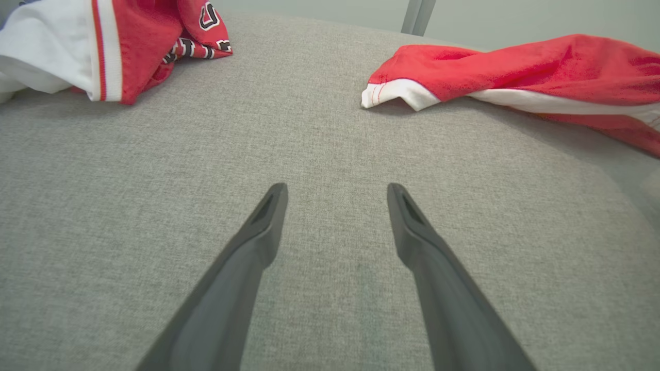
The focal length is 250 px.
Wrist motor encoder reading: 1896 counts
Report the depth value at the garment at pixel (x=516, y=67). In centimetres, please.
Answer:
22.7 centimetres.
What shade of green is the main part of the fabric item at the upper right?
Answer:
Red
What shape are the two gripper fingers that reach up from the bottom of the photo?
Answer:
Long and tapered
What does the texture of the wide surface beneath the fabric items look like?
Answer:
It looks like a finely woven, speckled grey cloth.
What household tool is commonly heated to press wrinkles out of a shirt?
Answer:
A clothes iron
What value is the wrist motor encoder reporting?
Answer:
1896 counts
